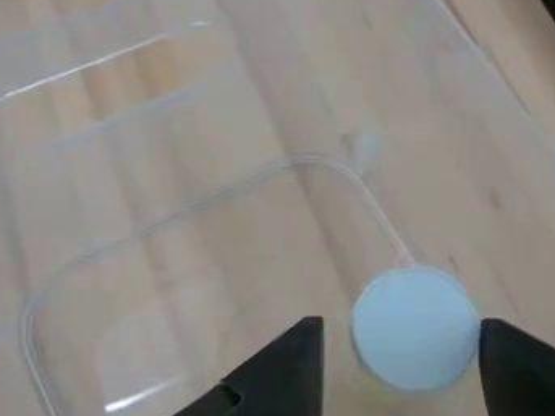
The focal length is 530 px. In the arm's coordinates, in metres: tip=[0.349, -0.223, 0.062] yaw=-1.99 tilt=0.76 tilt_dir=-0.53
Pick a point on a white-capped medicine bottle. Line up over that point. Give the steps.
White-capped medicine bottle: pixel (411, 331)
Going straight down, the gripper lands at: (409, 336)
Gap right in the image ≈ 0.001 m
Gap up in the image ≈ 0.000 m
Image right, in the arm's axes = (cos(yaw), sin(yaw)) = (cos(-1.99), sin(-1.99)) = (-0.407, -0.913)
Image up, in the arm's axes = (-sin(yaw), cos(yaw)) = (0.913, -0.407)
Move = gap right · image right + gap up · image up = 0.001 · (-0.407, -0.913) + 0.000 · (0.913, -0.407) = (0.000, -0.001) m
Goal = tip + move = (0.349, -0.223) + (0.000, -0.001) = (0.349, -0.224) m
Length of the move = √(0.000² + (-0.001)²) = 0.001 m
Already lined up (within 0.02 m)? 0.001 < 0.02, so yes
